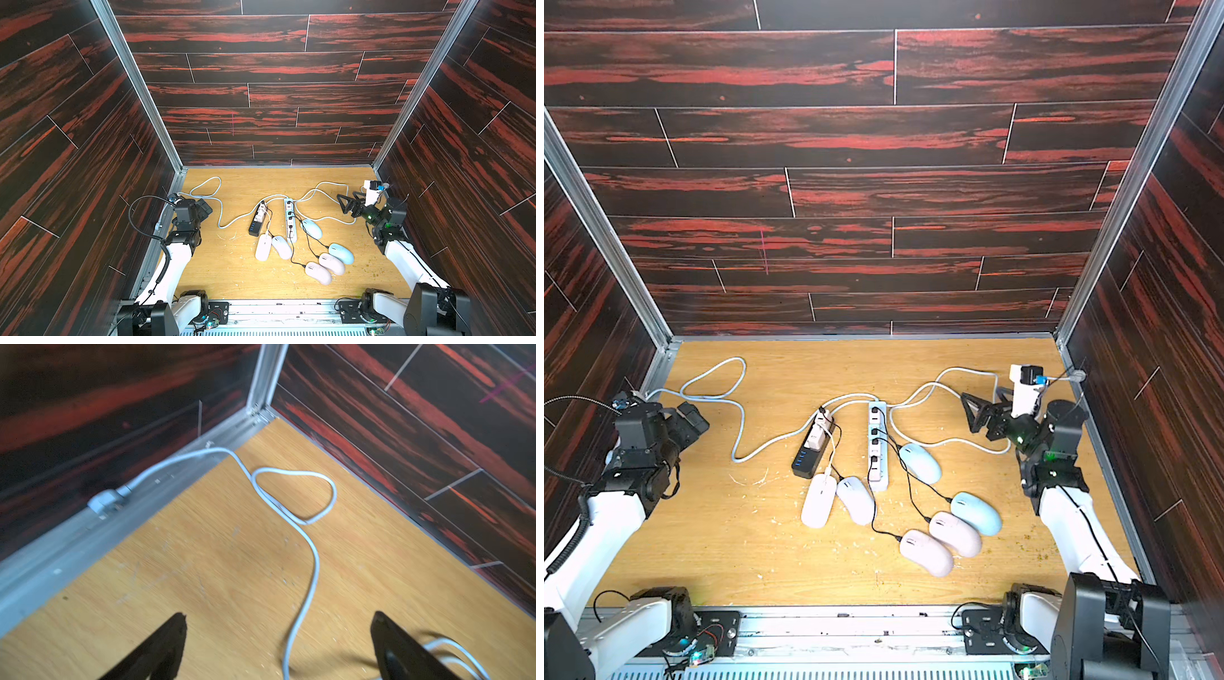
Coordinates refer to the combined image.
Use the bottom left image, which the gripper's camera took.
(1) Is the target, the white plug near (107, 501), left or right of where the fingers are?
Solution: Horizontally, the white plug near (107, 501) is offset from the gripper to the left.
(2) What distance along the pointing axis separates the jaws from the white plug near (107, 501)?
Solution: Measured along the approach axis, the fingertips are short of the white plug near (107, 501) by 17.6 centimetres.
